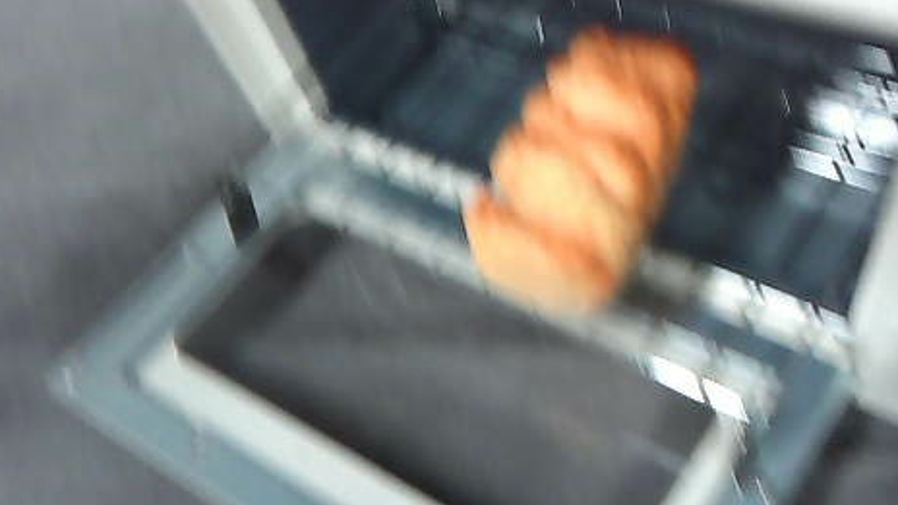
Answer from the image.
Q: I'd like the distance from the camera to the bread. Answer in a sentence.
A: The z-distance from the camera to the bread is 11.2 in.
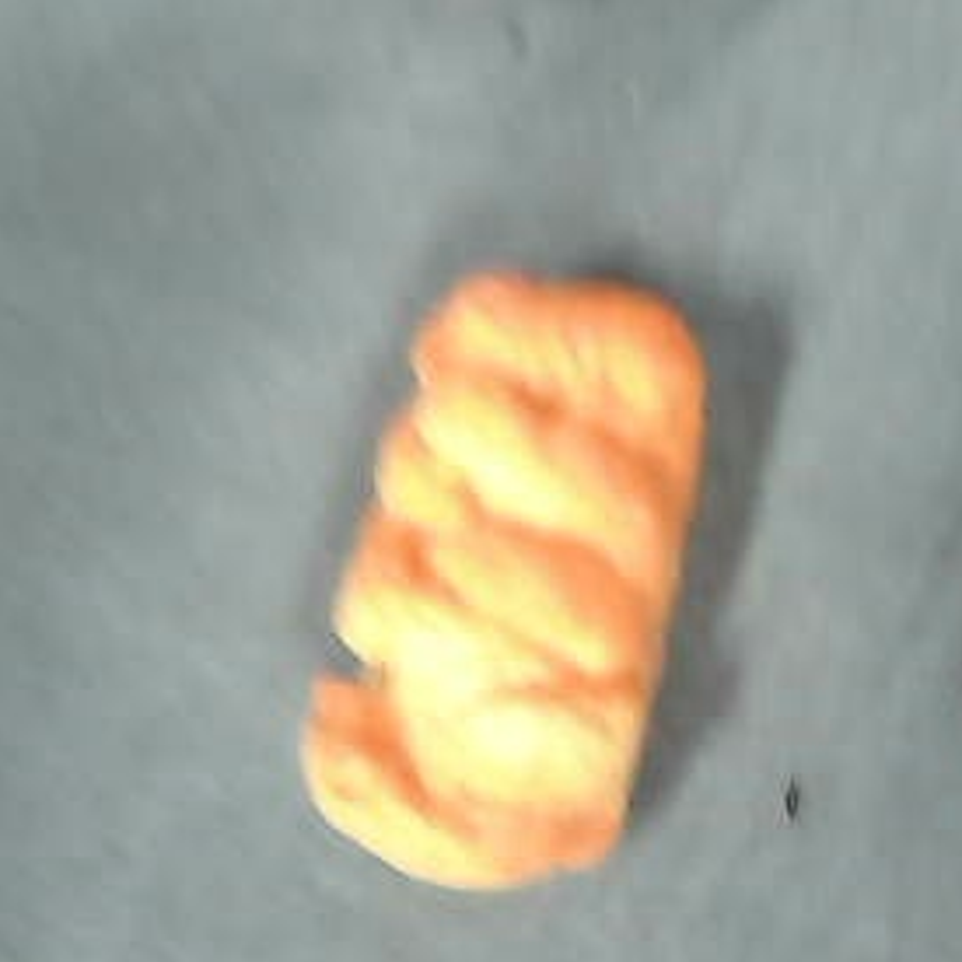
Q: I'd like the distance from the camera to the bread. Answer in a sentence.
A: The z-distance from the camera to the bread is 10.8 in.
